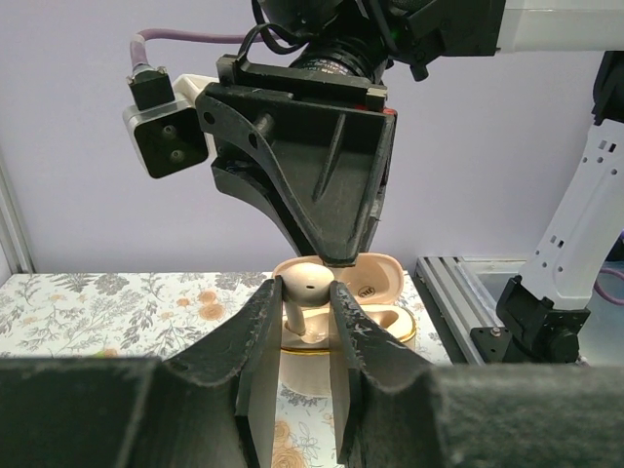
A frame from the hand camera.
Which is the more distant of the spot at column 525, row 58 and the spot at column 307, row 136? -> The spot at column 525, row 58
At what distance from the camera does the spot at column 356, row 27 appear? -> 26.9 centimetres
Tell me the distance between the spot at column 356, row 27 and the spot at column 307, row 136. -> 11.2 centimetres
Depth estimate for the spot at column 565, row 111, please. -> 71.1 centimetres
